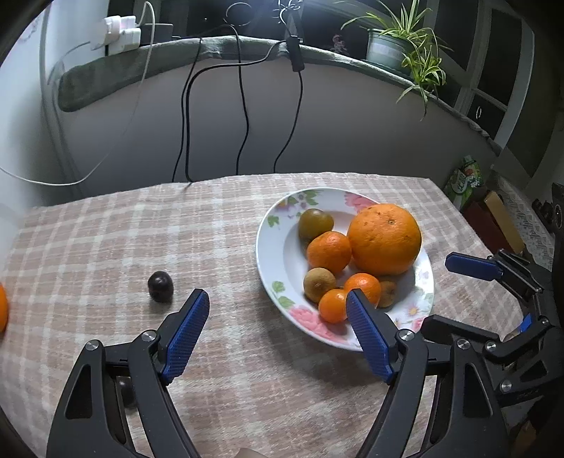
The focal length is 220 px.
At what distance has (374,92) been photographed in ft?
1.166

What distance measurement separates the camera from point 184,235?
0.210m

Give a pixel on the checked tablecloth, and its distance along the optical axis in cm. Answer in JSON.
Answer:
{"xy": [106, 247], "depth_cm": 18.0}

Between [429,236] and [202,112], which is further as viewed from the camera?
[202,112]

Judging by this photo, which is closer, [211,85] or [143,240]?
[143,240]

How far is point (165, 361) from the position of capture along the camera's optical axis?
0.202 ft

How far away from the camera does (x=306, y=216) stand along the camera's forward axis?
203 mm

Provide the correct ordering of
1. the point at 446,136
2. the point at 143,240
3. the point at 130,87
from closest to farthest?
the point at 143,240, the point at 130,87, the point at 446,136

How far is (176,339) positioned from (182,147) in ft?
1.228

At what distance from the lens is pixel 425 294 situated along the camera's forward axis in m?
0.165

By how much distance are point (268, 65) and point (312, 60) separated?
80 millimetres

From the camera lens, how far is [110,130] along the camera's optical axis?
27.8 centimetres

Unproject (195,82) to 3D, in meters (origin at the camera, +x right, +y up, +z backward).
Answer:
(-0.137, 0.252, -0.276)

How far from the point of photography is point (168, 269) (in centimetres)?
18.1

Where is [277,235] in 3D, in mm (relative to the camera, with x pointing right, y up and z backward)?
(0, -1, -195)

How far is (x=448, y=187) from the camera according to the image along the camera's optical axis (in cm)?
64.3

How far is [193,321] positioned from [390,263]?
15.7 centimetres

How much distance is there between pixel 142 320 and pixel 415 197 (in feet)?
1.429
